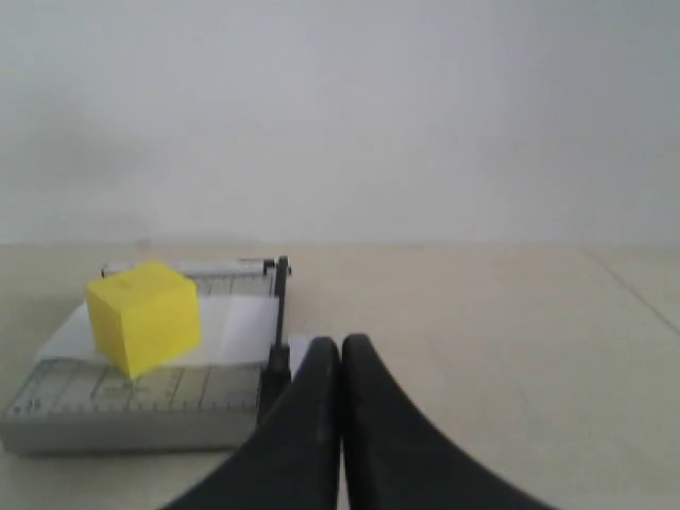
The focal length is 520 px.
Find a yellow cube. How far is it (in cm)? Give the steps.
Pixel: (142, 308)
Edge pixels: (93, 336), (196, 299)
Span in the image = √((196 - 93)² + (336 - 299)²) = 109 px
Real span ≈ 8.4 cm
Depth = focal length · real span / span in the image = 520 · 8.4 / 109 = 40.1 cm
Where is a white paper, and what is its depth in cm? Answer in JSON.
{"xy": [237, 323], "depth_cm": 45.8}
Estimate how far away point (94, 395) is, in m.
0.37
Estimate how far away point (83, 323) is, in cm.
45.6
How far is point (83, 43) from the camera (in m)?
0.58
